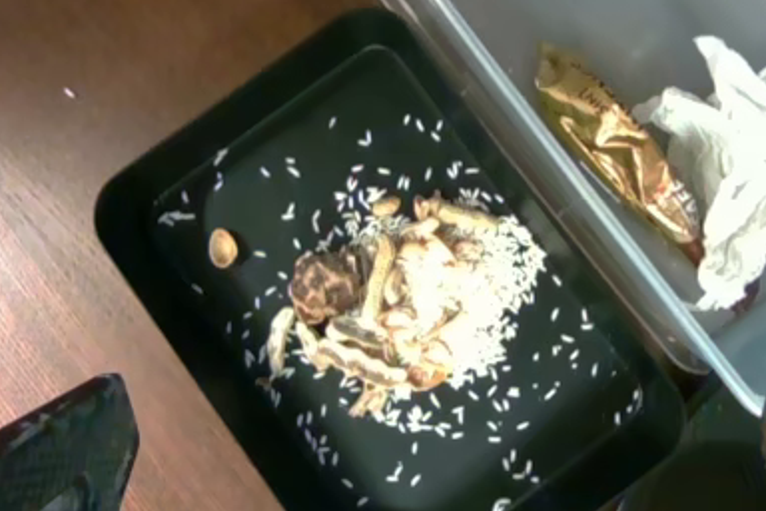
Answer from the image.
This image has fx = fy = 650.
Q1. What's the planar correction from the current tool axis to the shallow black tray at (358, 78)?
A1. Left 5 centimeters, down 4 centimeters.

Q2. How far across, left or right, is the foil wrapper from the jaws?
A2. Right 7 centimeters.

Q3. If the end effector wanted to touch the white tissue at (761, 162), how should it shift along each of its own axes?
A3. Right 15 centimeters, down 6 centimeters, forward 21 centimeters.

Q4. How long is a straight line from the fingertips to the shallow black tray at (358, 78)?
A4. Around 29 centimeters.

